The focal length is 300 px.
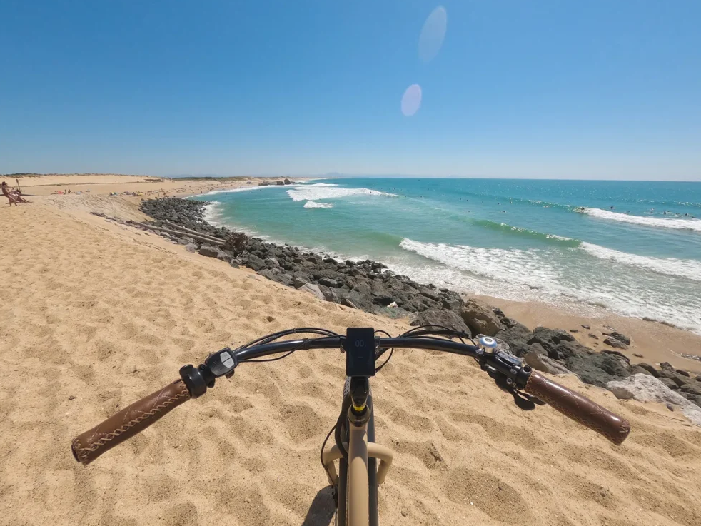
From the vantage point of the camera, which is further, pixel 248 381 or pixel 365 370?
pixel 248 381

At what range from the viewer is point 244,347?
150 centimetres

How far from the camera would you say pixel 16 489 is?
221 cm

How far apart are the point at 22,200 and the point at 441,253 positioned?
75.7 feet

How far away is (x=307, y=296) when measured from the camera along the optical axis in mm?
6127

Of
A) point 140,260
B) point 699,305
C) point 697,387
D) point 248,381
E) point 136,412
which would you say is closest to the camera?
point 136,412

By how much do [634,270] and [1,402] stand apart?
18.2m

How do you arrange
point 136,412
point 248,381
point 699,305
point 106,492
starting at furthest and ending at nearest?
point 699,305 > point 248,381 > point 106,492 > point 136,412

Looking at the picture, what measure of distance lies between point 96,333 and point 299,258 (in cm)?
853

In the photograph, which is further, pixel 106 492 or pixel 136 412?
pixel 106 492

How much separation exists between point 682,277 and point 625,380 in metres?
11.5

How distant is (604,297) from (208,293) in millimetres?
11783

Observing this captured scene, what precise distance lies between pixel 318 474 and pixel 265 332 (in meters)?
2.40

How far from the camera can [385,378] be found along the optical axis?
383 cm

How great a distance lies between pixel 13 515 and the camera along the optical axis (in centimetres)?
205

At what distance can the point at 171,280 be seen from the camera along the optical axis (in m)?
6.15

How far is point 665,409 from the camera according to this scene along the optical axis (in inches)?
145

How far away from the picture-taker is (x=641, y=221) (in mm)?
29344

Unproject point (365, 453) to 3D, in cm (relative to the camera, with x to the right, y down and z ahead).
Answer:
(7, 90, 140)

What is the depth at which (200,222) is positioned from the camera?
22421 mm

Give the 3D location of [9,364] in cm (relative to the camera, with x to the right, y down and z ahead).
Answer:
(-390, 116, 339)

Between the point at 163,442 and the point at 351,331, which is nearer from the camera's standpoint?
the point at 351,331

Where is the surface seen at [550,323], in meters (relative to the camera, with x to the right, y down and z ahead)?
(5.55, 1.70, 8.31)
